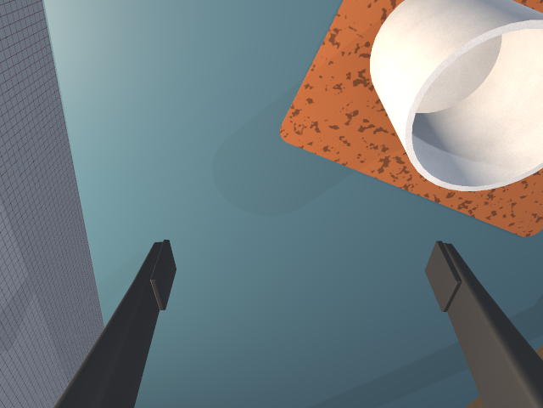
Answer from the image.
Operator: How much more distant than the spot at column 259, row 44 is the spot at column 187, row 121, in centimetres? Format: JSON
Robot: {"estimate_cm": 3.4}
Operator: What's the camera's distance to the mug seen at column 472, row 96, in centimetres? Format: JSON
Robot: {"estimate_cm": 23.3}
Operator: What's the z-distance of the spot at column 528, row 95 from the camera, in centimetres? Format: JSON
Robot: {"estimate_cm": 19.2}
Operator: Report the depth value at the spot at column 119, row 240. Use centimetres. Format: JSON
Robot: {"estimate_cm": 33.7}
Operator: Please identify which of the spot at column 93, row 93 and the spot at column 356, row 322 is nearest the camera. Format: JSON
Robot: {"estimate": "spot at column 93, row 93"}
Operator: Does the spot at column 41, row 265 lie beyond 40 cm of the camera? Format: JSON
Robot: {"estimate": true}
Operator: Calculate the distance from the spot at column 356, row 322 to the mug seen at column 472, row 96. Use centimetres. Format: JSON
Robot: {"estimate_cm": 27.0}
